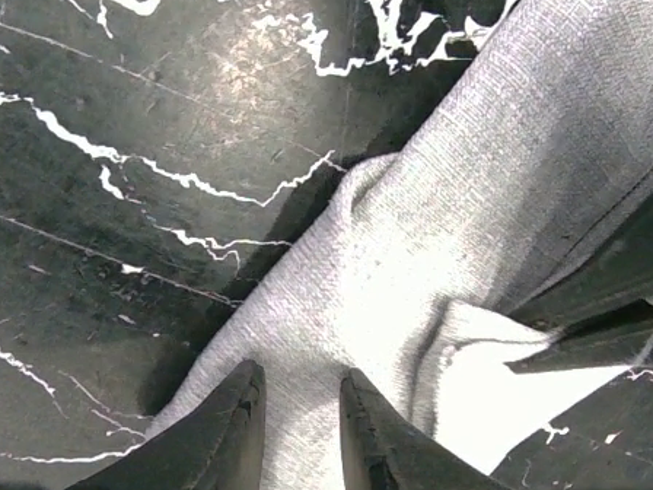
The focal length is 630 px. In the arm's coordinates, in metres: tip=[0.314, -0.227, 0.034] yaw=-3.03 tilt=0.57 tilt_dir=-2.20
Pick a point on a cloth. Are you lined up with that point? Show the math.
Cloth: at (618, 70)
Where the gripper would land: (287, 357)
Offset right in the image ≈ 0.091 m
Offset up in the image ≈ 0.063 m
Image right, in the arm's axes = (cos(yaw), sin(yaw)) = (cos(-3.03), sin(-3.03)) = (-0.994, -0.111)
Image up, in the arm's axes = (-sin(yaw), cos(yaw)) = (0.111, -0.994)
Move = offset right × image right + offset up × image up = 0.091 × (-0.994, -0.111) + 0.063 × (0.111, -0.994) = (-0.083, -0.073) m
New position = tip + move = (0.314, -0.227) + (-0.083, -0.073) = (0.231, -0.300) m
Distance to move = √((-0.083)² + (-0.073)²) = 0.111 m
Lined up (within 0.02 m)? 0.111 ≥ 0.02, so no
